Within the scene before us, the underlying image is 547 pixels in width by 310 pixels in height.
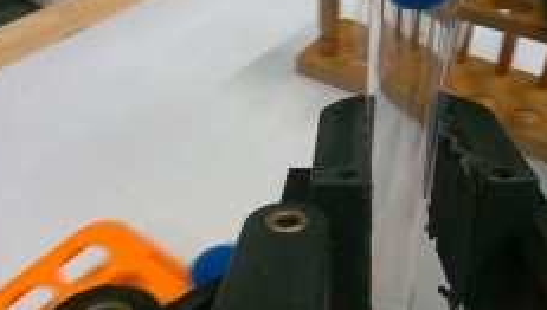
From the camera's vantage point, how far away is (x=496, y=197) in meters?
0.069

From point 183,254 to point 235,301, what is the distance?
0.220m

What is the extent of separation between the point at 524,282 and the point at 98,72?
372 millimetres

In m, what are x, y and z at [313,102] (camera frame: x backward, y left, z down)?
(-0.352, -0.028, -0.036)

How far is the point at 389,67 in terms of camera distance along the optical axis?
0.068 meters

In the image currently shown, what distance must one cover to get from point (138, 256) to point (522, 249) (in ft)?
0.556

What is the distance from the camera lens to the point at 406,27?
0.205ft

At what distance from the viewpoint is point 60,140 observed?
34.4 cm

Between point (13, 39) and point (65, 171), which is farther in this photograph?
point (13, 39)

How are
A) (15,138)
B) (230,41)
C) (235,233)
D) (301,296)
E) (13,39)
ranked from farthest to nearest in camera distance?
(13,39) → (230,41) → (15,138) → (235,233) → (301,296)

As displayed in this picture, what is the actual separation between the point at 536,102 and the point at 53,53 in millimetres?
356

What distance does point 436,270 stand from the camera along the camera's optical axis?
24.9 cm

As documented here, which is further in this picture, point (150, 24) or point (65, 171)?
point (150, 24)

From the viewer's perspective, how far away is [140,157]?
327 mm

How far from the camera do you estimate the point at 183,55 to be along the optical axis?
0.405m

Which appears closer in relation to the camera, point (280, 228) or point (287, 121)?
point (280, 228)

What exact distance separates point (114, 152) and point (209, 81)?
85 millimetres

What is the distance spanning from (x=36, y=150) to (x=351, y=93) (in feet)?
0.665

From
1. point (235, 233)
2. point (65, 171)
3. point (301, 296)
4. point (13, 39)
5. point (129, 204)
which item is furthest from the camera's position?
point (13, 39)

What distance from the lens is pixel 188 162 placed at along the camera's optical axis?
1.054 ft

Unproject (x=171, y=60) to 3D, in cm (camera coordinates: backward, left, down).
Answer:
(-40.1, 7.5, -7.2)

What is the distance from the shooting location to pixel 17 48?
467 mm

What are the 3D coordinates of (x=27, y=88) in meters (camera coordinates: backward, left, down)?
(-0.386, 0.170, -0.047)
